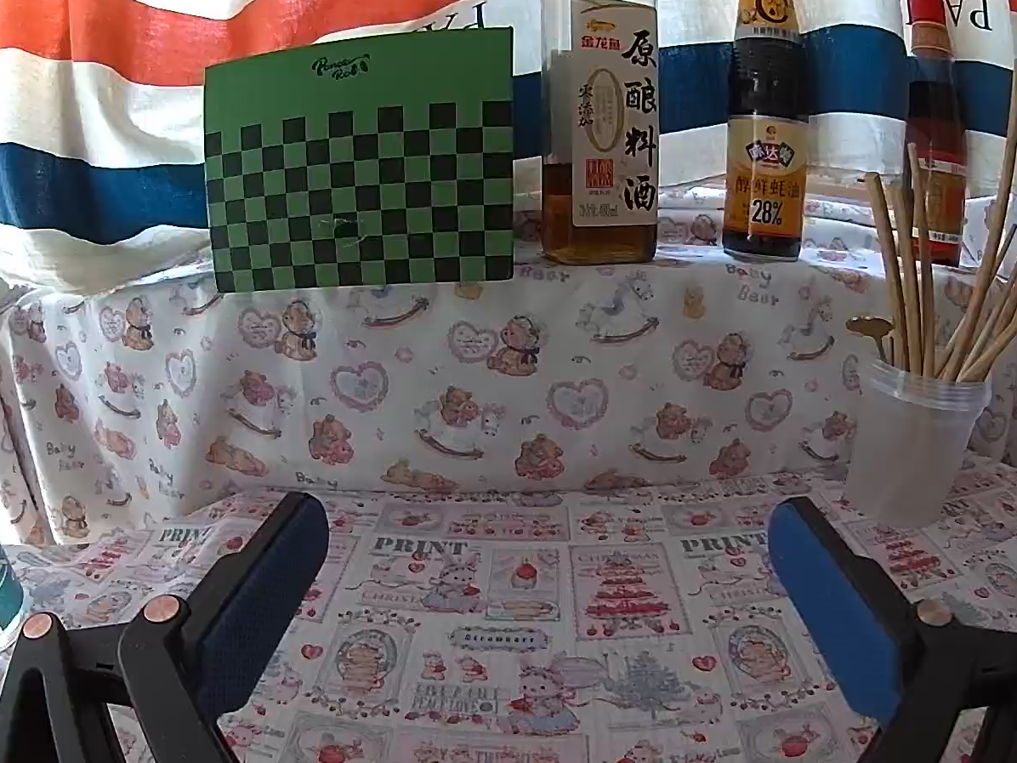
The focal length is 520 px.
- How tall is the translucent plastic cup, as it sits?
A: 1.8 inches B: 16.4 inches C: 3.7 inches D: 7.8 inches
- C
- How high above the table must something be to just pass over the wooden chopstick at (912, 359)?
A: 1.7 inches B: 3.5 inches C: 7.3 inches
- C
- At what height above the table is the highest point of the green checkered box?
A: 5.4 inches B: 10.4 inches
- B
